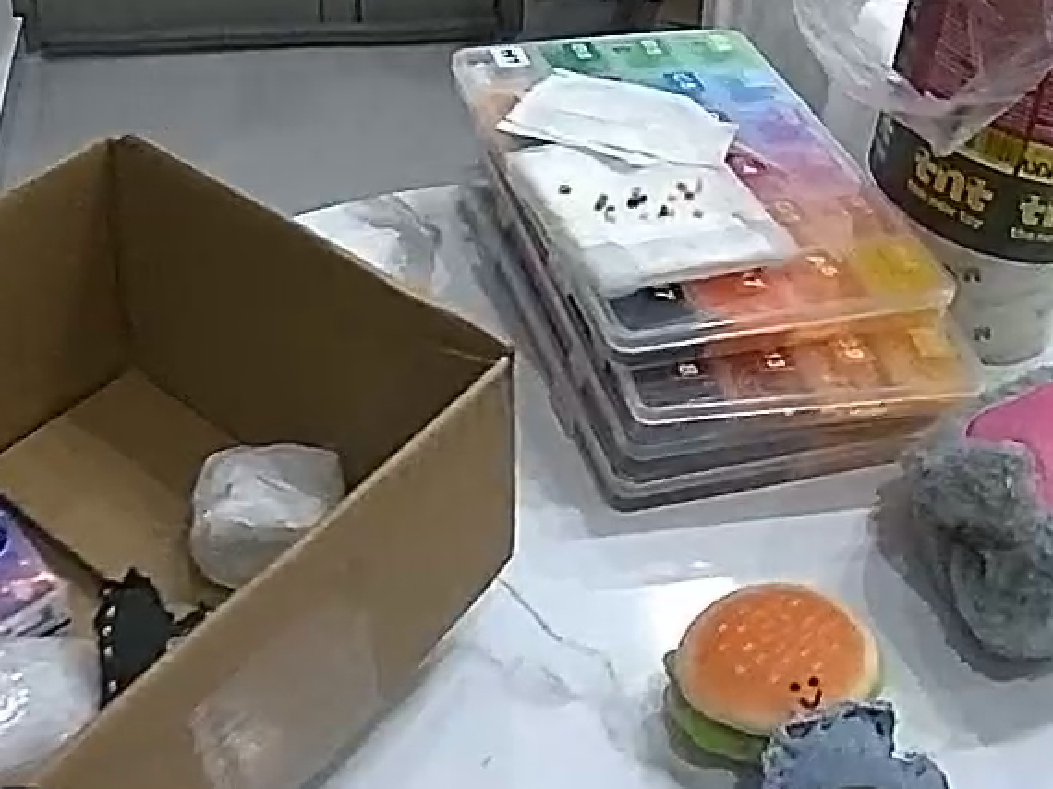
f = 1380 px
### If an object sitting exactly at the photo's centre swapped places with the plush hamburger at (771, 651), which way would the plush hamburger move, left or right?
Left

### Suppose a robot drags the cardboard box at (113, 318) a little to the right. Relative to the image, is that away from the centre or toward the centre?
Toward the centre

